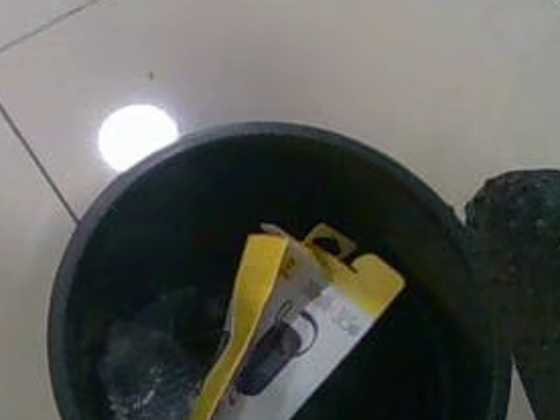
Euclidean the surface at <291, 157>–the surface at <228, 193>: 2.3 inches
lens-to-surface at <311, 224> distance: 23.0 inches
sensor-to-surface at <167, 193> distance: 20.4 inches
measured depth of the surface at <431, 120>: 33.1 inches
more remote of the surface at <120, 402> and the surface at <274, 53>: the surface at <274, 53>
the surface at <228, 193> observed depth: 22.0 inches
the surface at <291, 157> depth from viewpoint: 20.6 inches
